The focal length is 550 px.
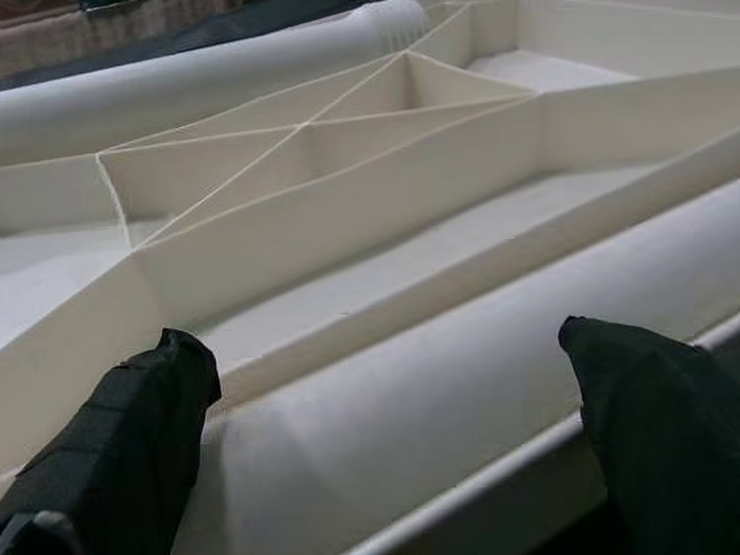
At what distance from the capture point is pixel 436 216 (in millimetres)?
199

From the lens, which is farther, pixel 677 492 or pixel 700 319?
pixel 700 319

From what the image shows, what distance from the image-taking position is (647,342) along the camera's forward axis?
8.2 centimetres

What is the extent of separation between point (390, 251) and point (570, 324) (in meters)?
0.091

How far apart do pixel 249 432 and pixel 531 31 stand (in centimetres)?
32.8

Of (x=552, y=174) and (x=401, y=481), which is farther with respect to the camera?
(x=552, y=174)

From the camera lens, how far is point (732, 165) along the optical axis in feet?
0.491

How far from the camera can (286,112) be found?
0.259 meters

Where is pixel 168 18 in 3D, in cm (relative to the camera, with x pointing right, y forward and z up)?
(-32.9, 90.3, 42.2)

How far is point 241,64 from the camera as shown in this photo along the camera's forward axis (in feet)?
0.859

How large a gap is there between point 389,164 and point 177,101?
0.419 feet

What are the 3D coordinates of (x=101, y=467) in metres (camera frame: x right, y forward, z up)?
(-0.031, 0.062, -0.022)

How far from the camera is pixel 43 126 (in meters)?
0.242

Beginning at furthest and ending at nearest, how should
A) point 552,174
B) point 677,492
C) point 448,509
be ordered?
1. point 552,174
2. point 448,509
3. point 677,492

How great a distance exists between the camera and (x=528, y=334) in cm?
11.0

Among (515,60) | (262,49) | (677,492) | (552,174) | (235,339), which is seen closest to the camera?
(677,492)

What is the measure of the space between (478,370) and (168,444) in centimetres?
5.7

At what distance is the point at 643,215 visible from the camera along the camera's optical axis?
0.464 feet

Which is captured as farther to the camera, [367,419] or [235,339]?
[235,339]

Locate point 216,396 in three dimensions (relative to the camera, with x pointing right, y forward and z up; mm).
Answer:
(-29, 103, -22)

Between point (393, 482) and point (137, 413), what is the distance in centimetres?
4.5

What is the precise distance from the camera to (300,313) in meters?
0.157
